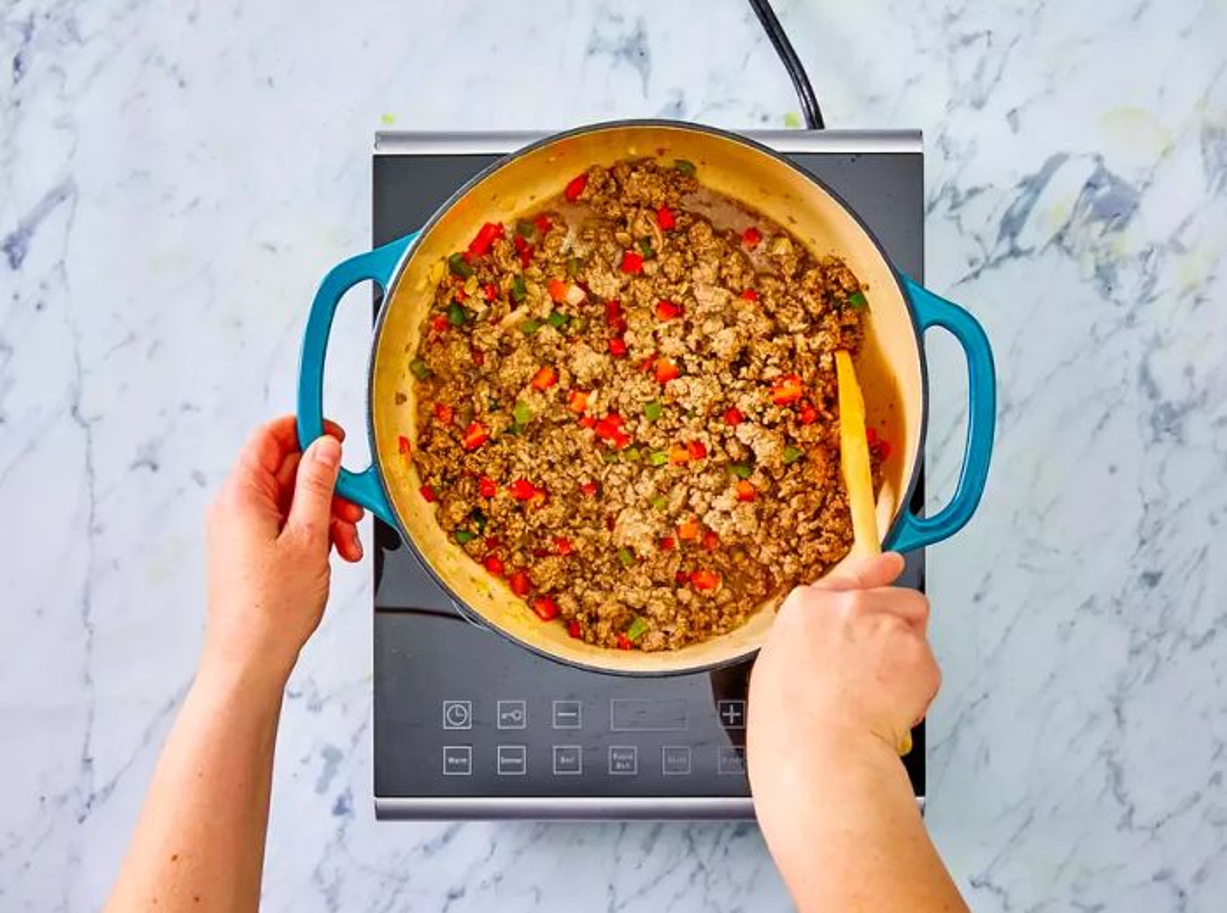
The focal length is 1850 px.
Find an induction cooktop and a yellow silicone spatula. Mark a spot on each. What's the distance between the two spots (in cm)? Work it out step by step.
Induction cooktop: at (524, 698), depth: about 96.8 cm
Yellow silicone spatula: at (859, 472), depth: about 89.8 cm
Offset across the image: about 20.4 cm
Depth offset = 96.8 - 89.8 = 7.0 cm
Total distance = sqrt(offset across the image^2 + depth offset^2) = sqrt(20.4^2 + 7.0^2) = 21.6 cm
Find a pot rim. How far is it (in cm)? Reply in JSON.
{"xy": [477, 181], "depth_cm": 88.5}
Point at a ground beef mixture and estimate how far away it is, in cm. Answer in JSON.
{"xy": [638, 405], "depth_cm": 94.3}
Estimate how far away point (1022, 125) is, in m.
1.028
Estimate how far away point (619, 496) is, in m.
0.945
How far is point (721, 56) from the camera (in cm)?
103.0
